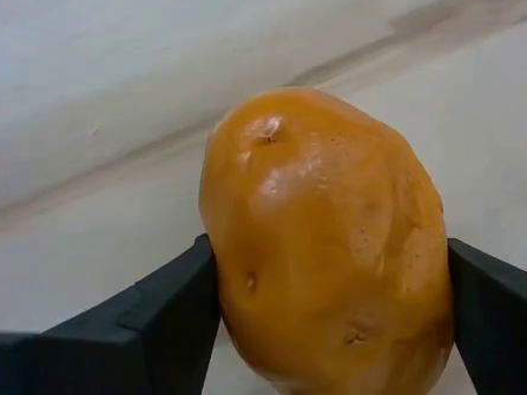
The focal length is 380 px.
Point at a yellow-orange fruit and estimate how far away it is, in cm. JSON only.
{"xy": [321, 206], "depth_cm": 8.3}
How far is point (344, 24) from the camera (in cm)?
15.7
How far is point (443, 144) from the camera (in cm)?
15.3
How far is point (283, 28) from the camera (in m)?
0.16
